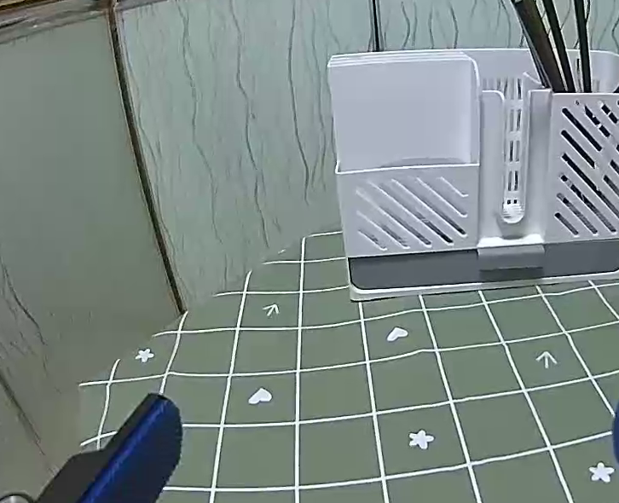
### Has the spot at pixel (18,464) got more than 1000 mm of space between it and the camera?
Nope

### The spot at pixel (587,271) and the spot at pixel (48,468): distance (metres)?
0.780 m

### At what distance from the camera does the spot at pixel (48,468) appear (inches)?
27.4 in

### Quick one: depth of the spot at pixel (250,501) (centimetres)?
26.8 cm

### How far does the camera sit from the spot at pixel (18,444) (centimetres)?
64.2 cm

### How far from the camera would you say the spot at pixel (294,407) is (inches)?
13.0 in

